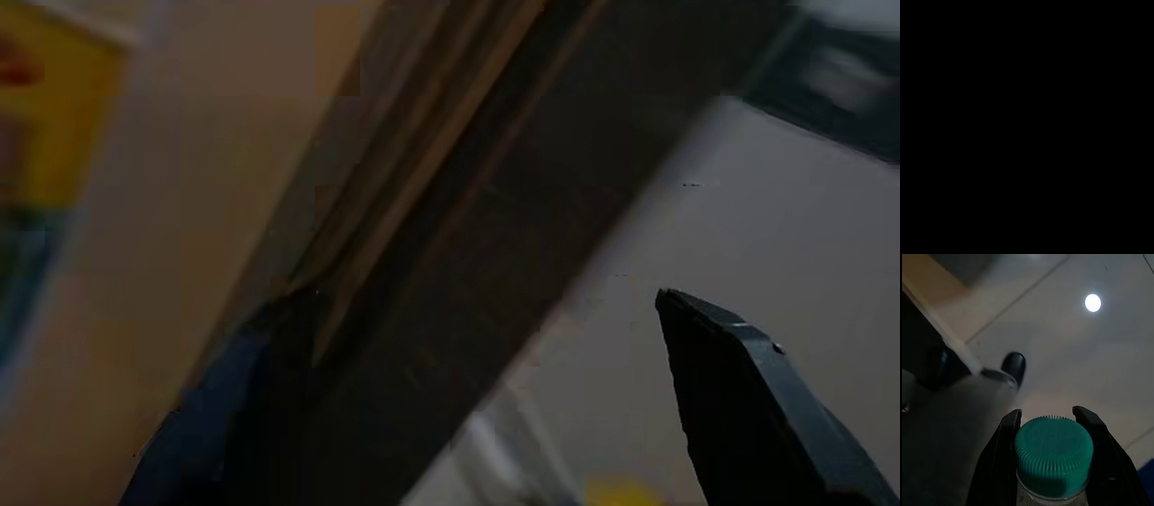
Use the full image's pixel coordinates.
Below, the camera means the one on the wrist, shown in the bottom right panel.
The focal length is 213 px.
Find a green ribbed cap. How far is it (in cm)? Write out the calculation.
Position in the image: (1054, 456)
Endpoints: (1015, 452), (1090, 463)
Size in the image = sqrt((1090 - 1015)**2 + (463 - 452)**2) = 76 px
True size ~ 2.5 cm
Depth = focal length * true size / size in the image = 213 * 2.5 / 76 = 7.0 cm
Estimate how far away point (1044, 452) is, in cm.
7.0
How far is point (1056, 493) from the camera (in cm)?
6.8
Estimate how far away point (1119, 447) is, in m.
0.078
